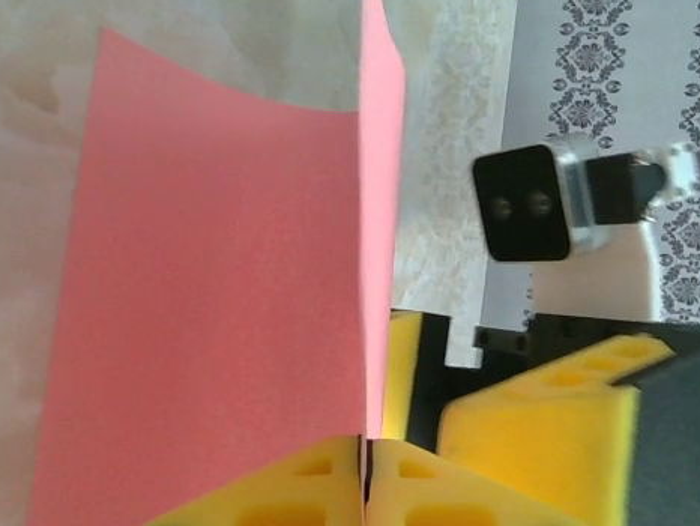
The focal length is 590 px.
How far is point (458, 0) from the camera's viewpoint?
1.249 ft

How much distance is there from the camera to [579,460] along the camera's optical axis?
116mm

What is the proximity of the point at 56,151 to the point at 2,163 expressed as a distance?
12mm

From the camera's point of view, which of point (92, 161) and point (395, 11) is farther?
point (395, 11)

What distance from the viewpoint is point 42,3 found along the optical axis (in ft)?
0.372

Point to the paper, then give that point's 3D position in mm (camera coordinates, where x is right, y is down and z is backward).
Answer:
[221, 340], at (-37, 22, -172)

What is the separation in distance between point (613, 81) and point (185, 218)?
0.585 meters

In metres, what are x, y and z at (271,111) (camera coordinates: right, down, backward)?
(-0.026, -0.049, -0.192)

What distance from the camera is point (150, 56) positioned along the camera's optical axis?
14.1 centimetres

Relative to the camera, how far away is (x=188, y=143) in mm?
158

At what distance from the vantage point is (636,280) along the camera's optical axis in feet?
0.617

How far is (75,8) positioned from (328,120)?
11.2 centimetres

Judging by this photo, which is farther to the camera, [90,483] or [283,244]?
[283,244]

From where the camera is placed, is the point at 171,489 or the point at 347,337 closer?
the point at 171,489

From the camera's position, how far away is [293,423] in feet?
0.629

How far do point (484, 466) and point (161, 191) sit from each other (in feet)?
0.331

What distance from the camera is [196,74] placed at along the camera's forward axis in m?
0.157

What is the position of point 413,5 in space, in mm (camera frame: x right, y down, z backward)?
(33, -134, -303)
